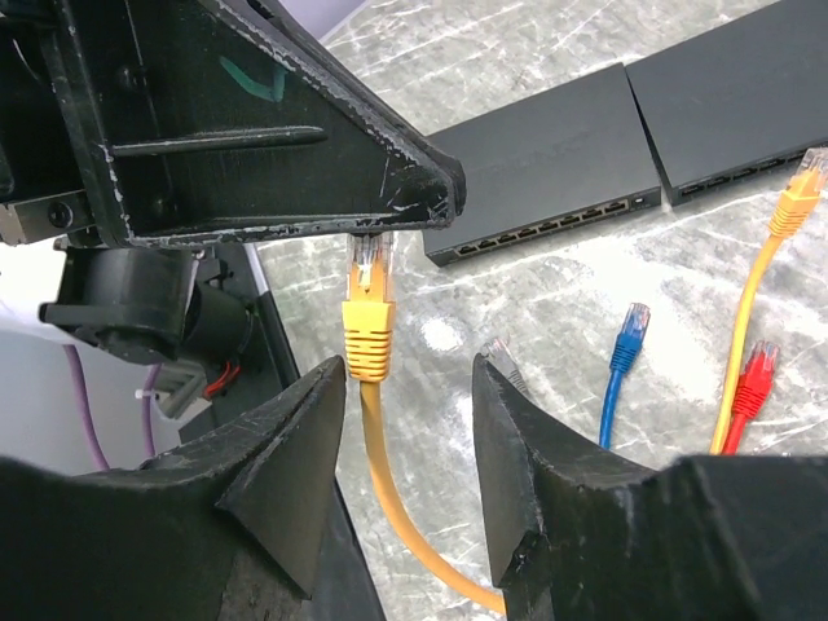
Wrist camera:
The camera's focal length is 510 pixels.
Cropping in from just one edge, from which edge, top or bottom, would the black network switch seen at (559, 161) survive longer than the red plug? Bottom.
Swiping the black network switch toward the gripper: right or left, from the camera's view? Left.
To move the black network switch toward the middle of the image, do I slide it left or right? Left.
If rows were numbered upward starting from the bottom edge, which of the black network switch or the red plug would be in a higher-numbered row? The black network switch.
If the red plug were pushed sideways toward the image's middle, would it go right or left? Left.
